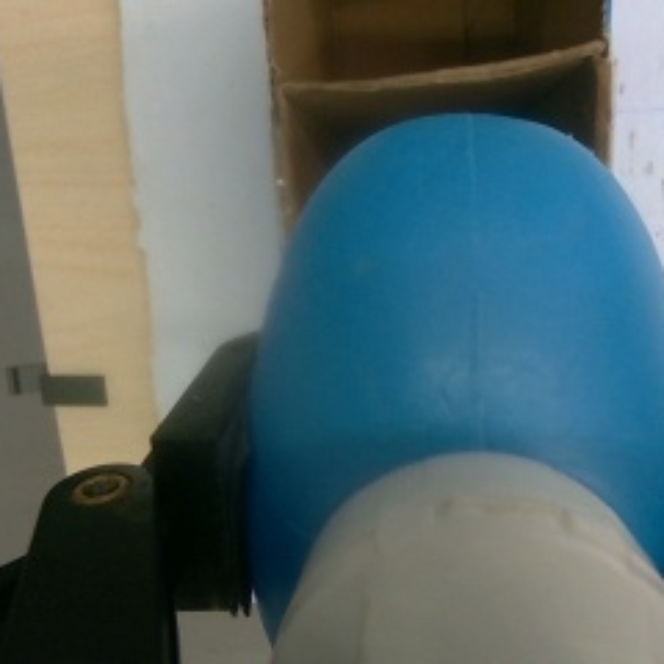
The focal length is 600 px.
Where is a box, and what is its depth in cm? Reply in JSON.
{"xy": [380, 62], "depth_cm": 32.5}
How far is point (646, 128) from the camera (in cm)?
32.7
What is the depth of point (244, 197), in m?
0.354
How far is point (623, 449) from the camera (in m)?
0.072
